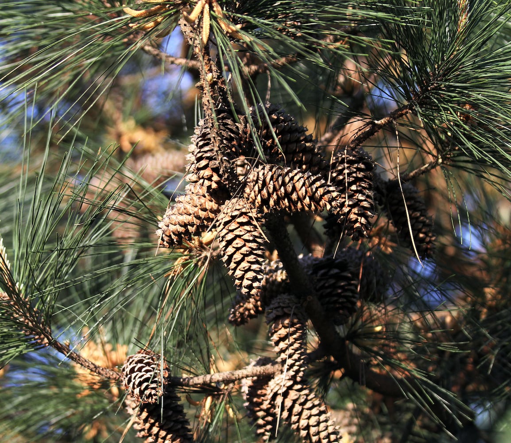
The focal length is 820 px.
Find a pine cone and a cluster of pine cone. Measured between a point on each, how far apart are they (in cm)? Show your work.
Pine cone: pixel (241, 246), depth ≈ 76.1 cm
Cluster of pine cone: pixel (264, 187), depth ≈ 76.7 cm
Difference in the image plane ≈ 5.8 cm
Depth difference = 76.7 − 76.1 = 0.6 cm
Distance = √(difference in the image plane² + depth difference²) = √(5.8² + 0.6²) = 5.8 cm
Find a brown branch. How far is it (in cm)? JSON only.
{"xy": [323, 326], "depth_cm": 94.2}
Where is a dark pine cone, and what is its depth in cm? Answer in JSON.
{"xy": [354, 191], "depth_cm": 79.2}
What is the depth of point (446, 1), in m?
0.800
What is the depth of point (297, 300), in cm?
90.9
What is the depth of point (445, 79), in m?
0.800
